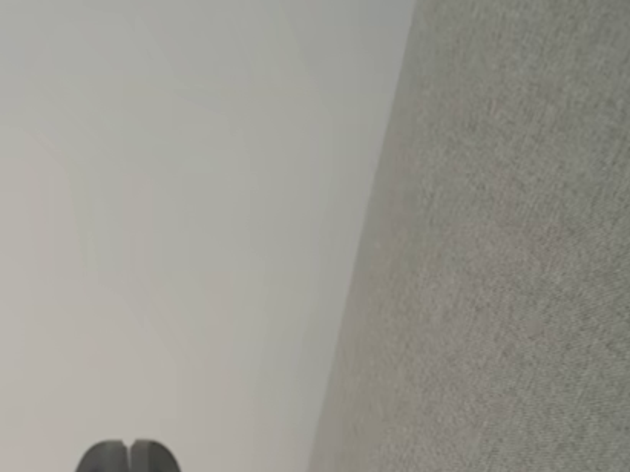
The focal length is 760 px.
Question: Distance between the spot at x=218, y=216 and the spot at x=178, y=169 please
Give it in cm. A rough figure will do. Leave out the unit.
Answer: 5

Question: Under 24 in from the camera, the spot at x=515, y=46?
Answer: yes

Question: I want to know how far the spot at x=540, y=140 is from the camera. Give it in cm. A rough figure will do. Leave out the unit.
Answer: 24

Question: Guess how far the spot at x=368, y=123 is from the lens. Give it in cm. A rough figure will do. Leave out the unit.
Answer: 58

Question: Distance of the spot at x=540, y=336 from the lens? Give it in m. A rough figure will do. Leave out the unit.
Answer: 0.23

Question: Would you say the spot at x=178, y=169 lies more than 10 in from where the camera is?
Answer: yes

